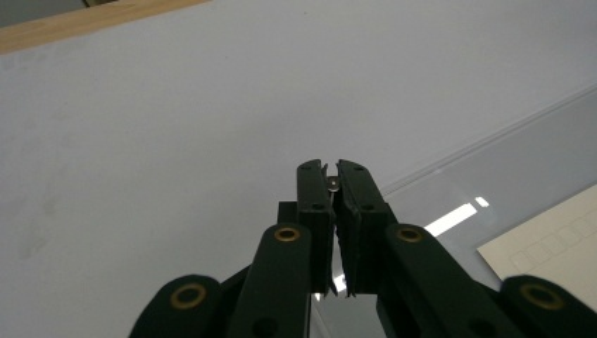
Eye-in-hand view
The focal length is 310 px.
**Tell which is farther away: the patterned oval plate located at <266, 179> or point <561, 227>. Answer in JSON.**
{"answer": null}

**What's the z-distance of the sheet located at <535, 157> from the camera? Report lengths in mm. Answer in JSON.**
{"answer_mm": 180}

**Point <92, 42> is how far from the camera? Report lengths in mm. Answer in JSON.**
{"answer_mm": 251}

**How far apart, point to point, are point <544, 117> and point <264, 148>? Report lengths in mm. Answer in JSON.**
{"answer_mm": 182}

